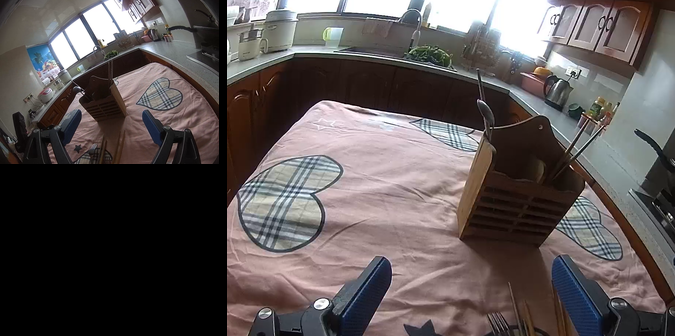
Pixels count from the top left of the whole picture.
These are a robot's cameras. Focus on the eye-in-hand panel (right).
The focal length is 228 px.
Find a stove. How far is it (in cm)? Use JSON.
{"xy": [663, 214], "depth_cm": 57.2}
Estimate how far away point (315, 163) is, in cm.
32.4
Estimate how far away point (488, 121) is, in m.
0.265
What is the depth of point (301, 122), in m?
0.405
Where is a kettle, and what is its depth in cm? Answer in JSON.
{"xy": [557, 89], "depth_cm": 139.0}
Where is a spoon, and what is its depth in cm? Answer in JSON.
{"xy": [486, 114], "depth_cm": 25.8}
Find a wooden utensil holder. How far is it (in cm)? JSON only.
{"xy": [517, 197], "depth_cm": 28.6}
